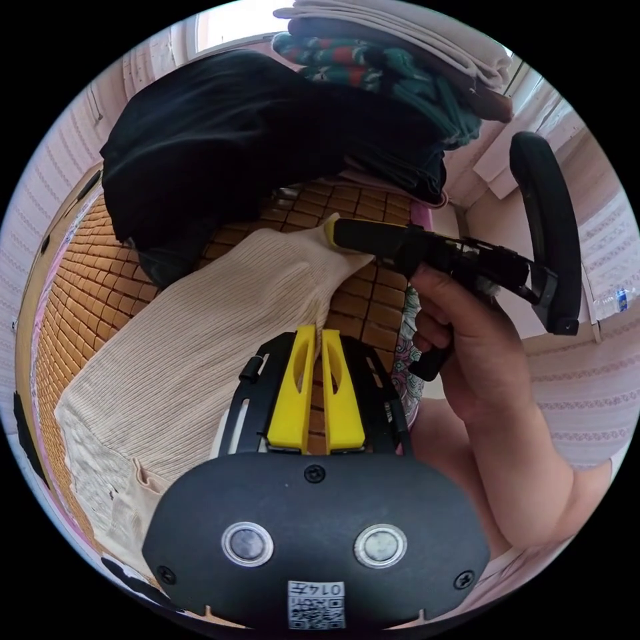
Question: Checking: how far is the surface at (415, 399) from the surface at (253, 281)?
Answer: The distance is about 24.4 centimeters.

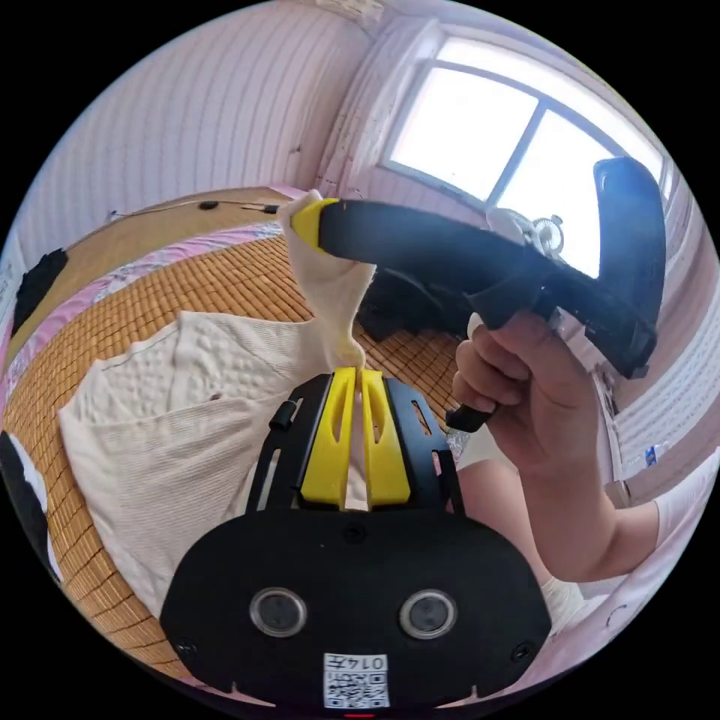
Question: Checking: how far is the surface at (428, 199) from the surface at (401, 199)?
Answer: The distance is about 22.0 centimeters.

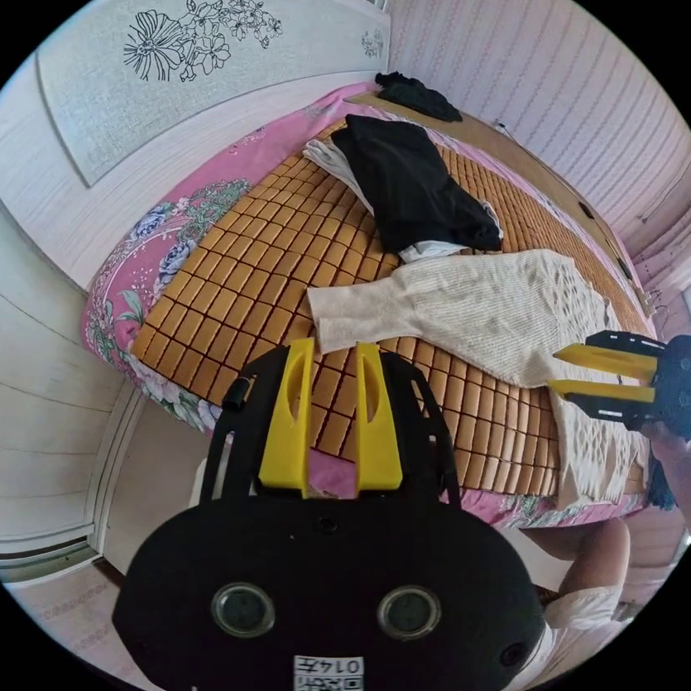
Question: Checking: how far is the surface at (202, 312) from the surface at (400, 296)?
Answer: The distance is about 23.7 centimeters.

